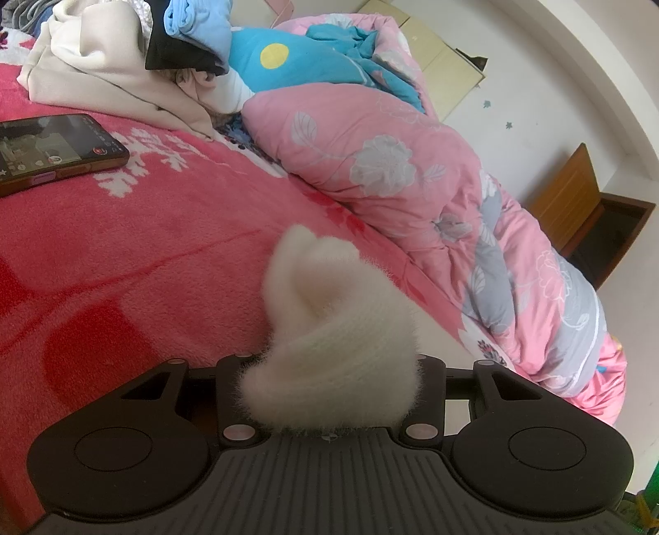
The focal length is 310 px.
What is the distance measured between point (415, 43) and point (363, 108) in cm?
188.2

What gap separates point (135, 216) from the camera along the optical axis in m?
0.146

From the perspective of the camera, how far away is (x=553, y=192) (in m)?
1.909

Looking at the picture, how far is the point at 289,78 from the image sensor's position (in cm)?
45.7

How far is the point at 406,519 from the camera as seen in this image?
0.038m

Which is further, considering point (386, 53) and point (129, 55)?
point (386, 53)

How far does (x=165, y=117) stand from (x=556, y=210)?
261.8cm

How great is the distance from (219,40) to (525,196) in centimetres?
270.6

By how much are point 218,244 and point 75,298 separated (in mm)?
105

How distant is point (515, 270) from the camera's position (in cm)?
55.9

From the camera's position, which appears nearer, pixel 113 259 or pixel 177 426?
pixel 177 426

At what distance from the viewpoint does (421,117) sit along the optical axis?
18.31 inches

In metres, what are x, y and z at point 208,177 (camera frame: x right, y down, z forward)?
(-0.109, -0.086, 0.254)

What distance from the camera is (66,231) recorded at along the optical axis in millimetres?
102

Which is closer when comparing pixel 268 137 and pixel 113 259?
pixel 113 259

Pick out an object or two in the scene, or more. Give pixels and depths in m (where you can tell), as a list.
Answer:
- blanket [144,255]: 0.132 m
- blue cushion [297,62]: 0.455 m
- dark phone [54,152]

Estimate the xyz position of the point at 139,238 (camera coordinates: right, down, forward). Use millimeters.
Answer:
(-98, -19, 137)

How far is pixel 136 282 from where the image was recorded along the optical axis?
4.62 inches
